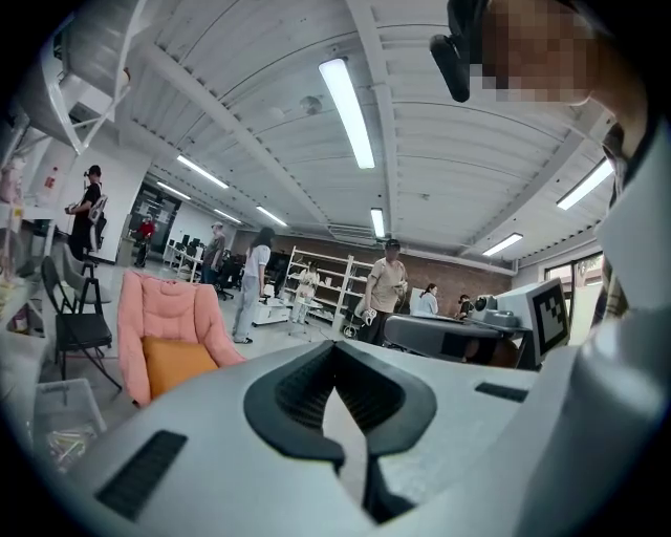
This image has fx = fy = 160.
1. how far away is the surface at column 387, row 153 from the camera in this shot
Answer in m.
1.596 m.
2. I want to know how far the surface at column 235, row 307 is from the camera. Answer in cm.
323.4 cm.
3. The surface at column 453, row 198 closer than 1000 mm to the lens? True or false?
False.
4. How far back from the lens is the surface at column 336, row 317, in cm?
407.3 cm.
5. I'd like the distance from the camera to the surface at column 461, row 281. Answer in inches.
151.9 in.
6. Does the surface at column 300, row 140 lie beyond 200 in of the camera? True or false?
False.
